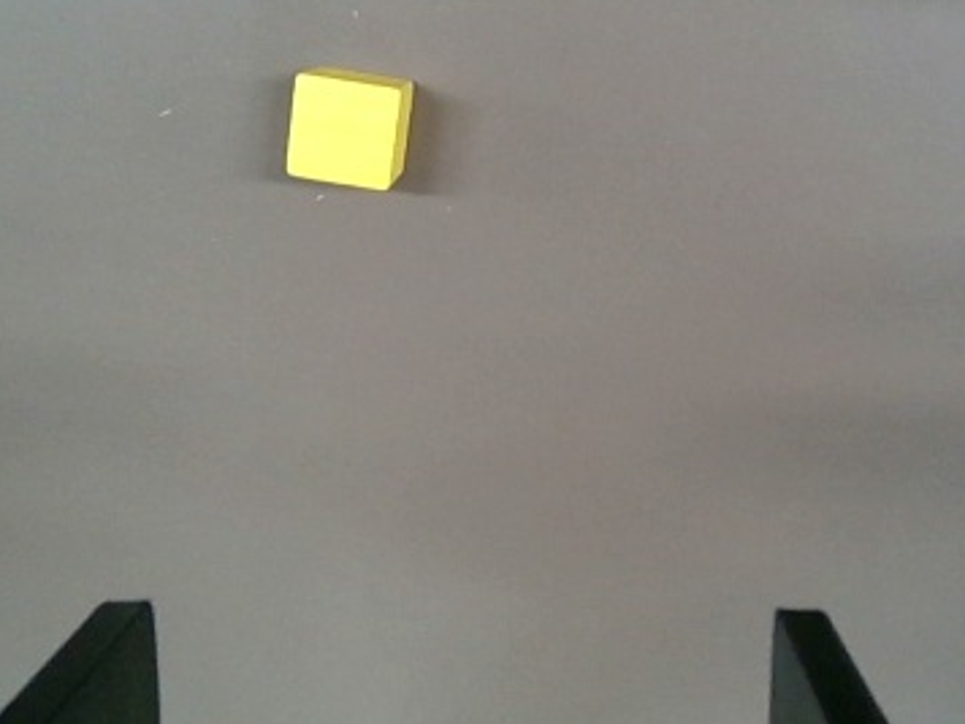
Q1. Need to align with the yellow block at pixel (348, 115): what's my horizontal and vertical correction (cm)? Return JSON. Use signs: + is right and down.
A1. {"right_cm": -7.7, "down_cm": -8.6}

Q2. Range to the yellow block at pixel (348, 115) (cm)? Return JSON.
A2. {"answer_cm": 49.0}

